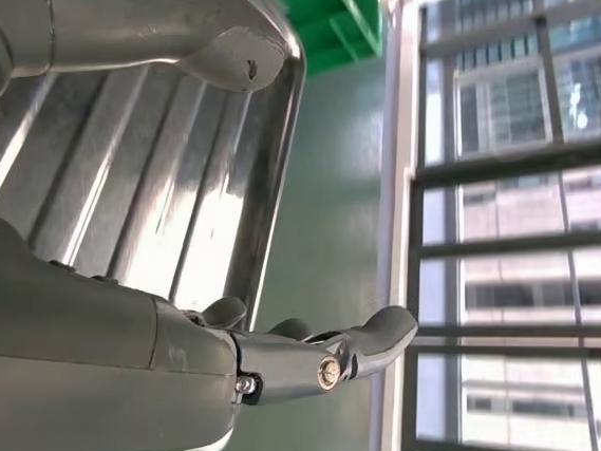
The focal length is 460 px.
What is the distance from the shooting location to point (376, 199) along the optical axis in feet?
2.575

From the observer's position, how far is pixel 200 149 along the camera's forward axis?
0.291 m

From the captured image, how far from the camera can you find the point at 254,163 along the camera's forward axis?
33.3 cm

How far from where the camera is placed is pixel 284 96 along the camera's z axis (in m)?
0.370

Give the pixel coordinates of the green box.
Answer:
(323, 17)
